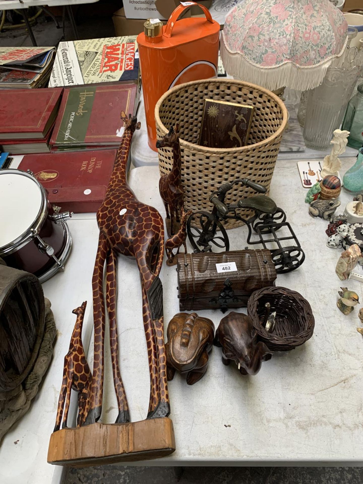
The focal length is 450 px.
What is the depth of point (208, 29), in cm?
92.5
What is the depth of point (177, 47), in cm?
88.5
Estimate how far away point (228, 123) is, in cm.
89.0
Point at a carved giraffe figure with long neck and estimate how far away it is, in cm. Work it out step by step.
Pixel: (147, 252)
Endpoints: (123, 114), (128, 419)
Apparent size = √((128 - 123)² + (419 - 114)²) = 305 px
Physical size ≈ 52.5 cm
Distance from the camera = focal length × physical size / apparent size = 450 × 52.5 / 305 = 77.5 cm
